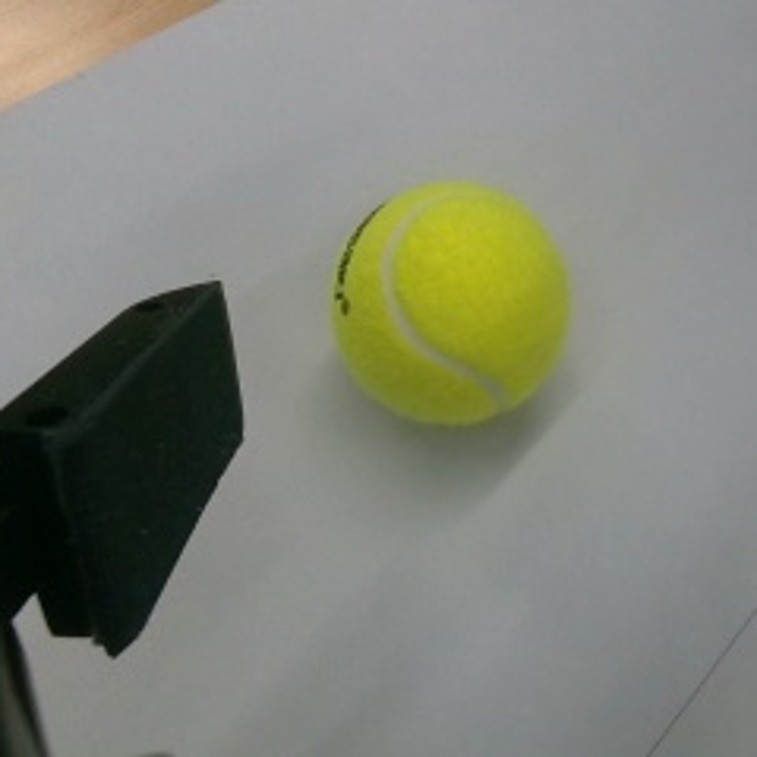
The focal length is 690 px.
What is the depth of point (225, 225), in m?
0.235
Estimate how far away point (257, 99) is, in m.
0.261
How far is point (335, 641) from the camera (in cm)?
18.3
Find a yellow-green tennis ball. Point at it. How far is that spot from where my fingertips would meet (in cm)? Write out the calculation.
Where the fingertips would meet: at (509, 349), depth ~ 10.8 cm
Yellow-green tennis ball: at (449, 298), depth ~ 16.3 cm
Ahead = object depth - fingertip depth = 16.3 - 10.8 = 5.5 cm
Right of the fingertips ~ -1.2 cm
Down from the fingertips ~ -1.5 cm
Distance = sqrt(ahead**2 + right**2 + down**2) = sqrt(5.5**2 + (-1.2)**2 + (-1.5)**2) = 5.8 cm
